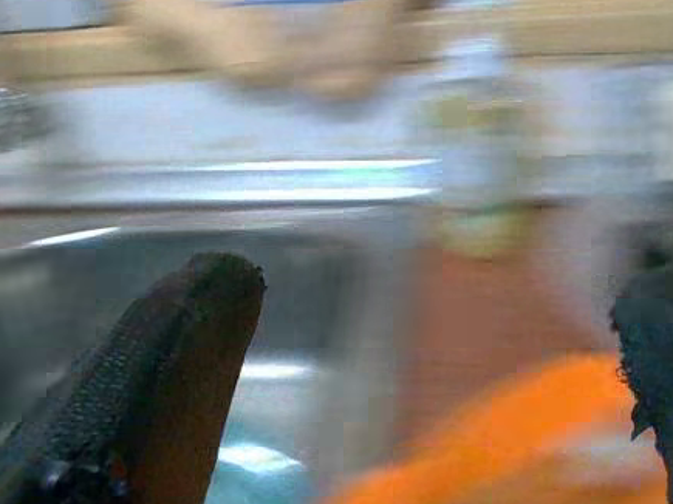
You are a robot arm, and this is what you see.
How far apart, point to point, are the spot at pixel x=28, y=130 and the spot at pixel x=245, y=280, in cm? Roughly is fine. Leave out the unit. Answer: 60
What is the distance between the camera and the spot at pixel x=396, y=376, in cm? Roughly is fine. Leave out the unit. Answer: 35
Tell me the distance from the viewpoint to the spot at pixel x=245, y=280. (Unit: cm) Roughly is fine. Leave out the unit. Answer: 10
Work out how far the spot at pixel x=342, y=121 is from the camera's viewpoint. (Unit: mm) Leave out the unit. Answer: 582
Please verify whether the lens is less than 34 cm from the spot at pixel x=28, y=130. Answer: Nope.
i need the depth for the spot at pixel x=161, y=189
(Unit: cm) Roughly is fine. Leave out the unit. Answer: 62
